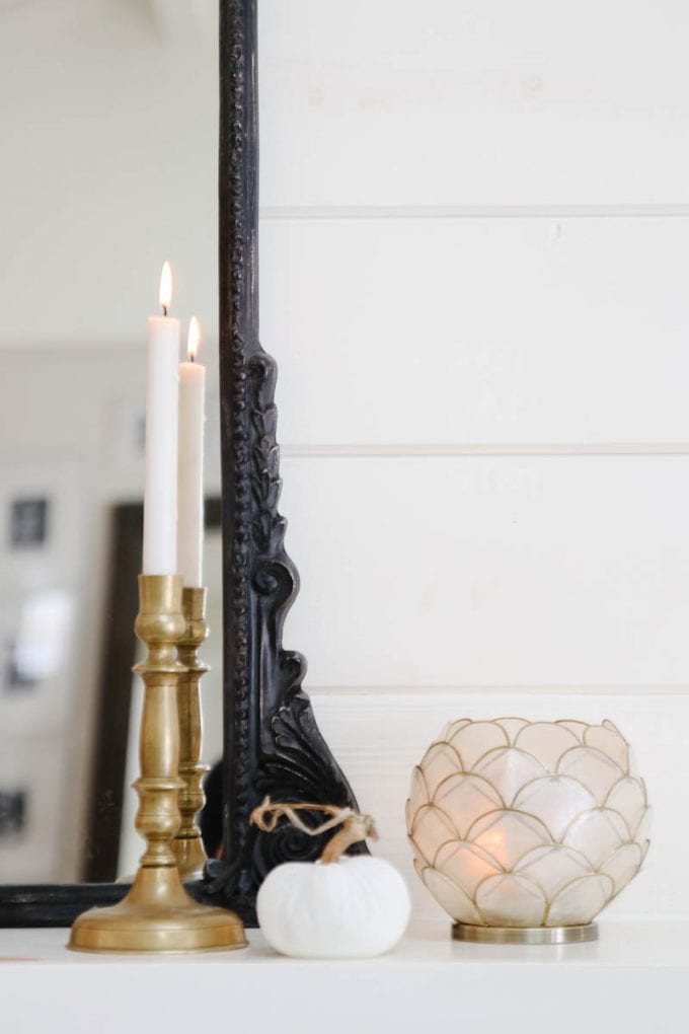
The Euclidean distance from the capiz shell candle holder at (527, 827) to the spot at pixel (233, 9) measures 0.6 meters.
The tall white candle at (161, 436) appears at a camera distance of 1.3 meters.
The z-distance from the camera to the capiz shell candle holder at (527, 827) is 1.3 meters.
